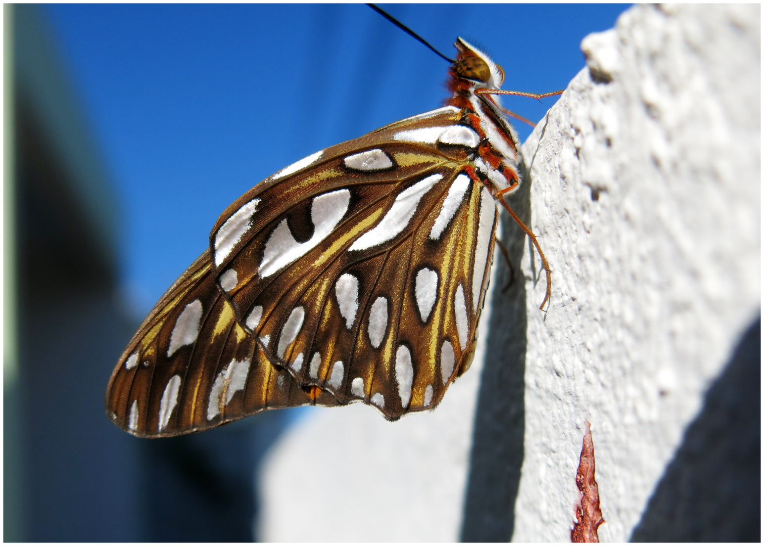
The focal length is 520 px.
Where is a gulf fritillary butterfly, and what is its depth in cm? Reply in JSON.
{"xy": [335, 275], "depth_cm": 5.0}
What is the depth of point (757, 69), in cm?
2.3
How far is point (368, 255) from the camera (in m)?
0.049
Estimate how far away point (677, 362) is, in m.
0.026
